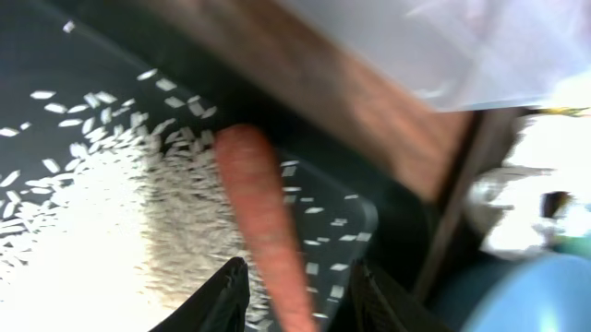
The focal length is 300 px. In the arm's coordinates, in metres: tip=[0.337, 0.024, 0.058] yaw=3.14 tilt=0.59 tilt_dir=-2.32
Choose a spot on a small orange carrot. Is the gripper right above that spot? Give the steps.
Small orange carrot: pixel (263, 220)
Where the gripper would land: (256, 238)
Error right in the picture ≈ 0.003 m
Error up in the picture ≈ 0.008 m
Picture right, in the arm's axes = (cos(yaw), sin(yaw)) = (cos(3.14), sin(3.14)) = (-1.000, 0.002)
Picture up, in the arm's axes = (-sin(yaw), cos(yaw)) = (-0.002, -1.000)
Move = error right × picture right + error up × picture up = 0.003 × (-1.000, 0.002) + 0.008 × (-0.002, -1.000) = (-0.003, -0.008) m
Goal = tip + move = (0.337, 0.024) + (-0.003, -0.008) = (0.334, 0.016) m
Length of the move = √((-0.003)² + (-0.008)²) = 0.009 m
Lined up (within 0.02 m)? 0.009 < 0.02, so yes
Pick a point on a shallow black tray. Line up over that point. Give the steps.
Shallow black tray: pixel (355, 210)
Where the gripper would land: (256, 238)
Error right in the picture ≈ 0.069 m
Error up in the picture ≈ 0.004 m
Picture right, in the arm's axes = (cos(yaw), sin(yaw)) = (cos(3.14), sin(3.14)) = (-1.000, 0.002)
Picture up, in the arm's axes = (-sin(yaw), cos(yaw)) = (-0.002, -1.000)
Move = error right × picture right + error up × picture up = 0.069 × (-1.000, 0.002) + 0.004 × (-0.002, -1.000) = (-0.069, -0.004) m
Goal = tip + move = (0.337, 0.024) + (-0.069, -0.004) = (0.268, 0.020) m
Length of the move = √((-0.069)² + (-0.004)²) = 0.069 m
Lined up to begin with (within 0.02 m)? 0.069 ≥ 0.02, so no
